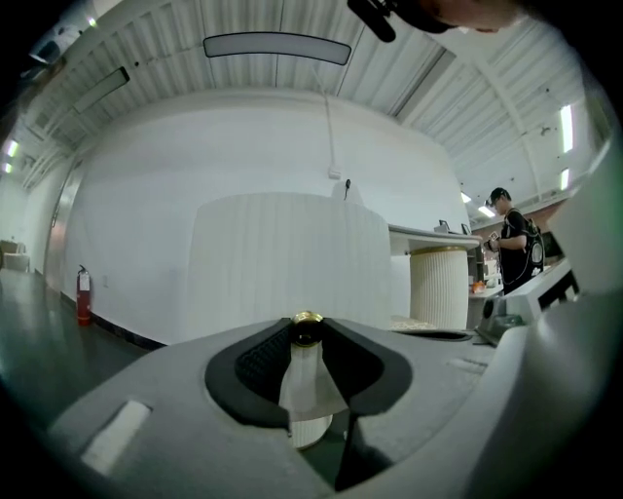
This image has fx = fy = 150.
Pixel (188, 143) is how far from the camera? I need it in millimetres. 866 mm
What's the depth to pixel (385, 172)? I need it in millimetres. 1144 mm
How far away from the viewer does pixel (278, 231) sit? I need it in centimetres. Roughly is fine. 12 cm
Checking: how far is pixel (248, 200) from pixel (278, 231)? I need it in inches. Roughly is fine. 2 in
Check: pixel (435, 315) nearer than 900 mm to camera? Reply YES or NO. YES
